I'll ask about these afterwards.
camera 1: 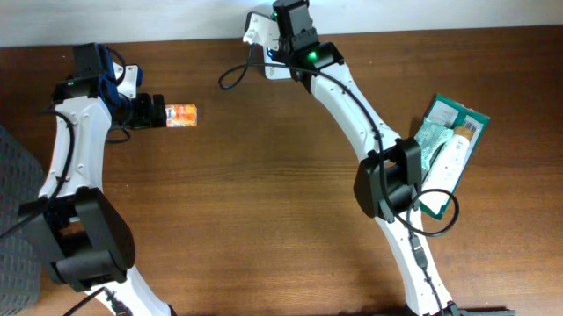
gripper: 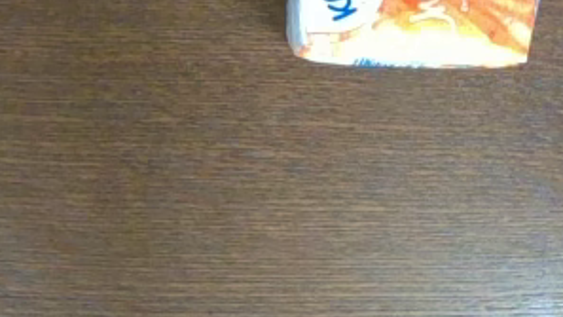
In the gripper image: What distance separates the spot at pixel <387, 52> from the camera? 7 inches.
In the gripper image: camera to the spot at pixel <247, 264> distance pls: 9 inches.
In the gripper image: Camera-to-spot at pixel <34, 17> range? 8 inches.
